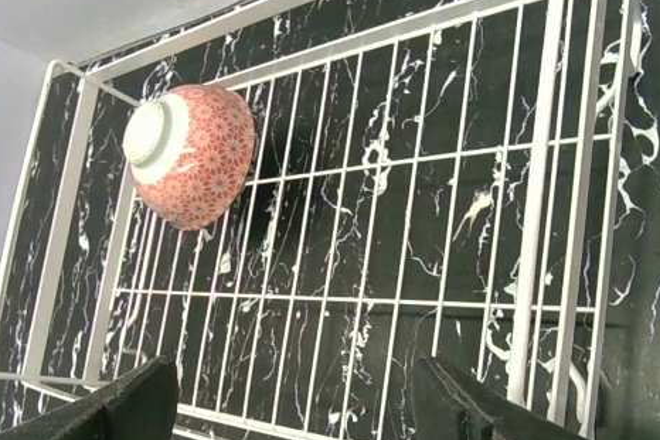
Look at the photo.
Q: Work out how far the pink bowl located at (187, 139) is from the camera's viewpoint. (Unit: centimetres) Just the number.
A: 39
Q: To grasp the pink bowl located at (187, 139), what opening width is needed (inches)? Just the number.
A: 4
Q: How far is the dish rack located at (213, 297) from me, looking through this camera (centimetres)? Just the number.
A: 48
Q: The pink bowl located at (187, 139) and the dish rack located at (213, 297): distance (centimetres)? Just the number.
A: 14
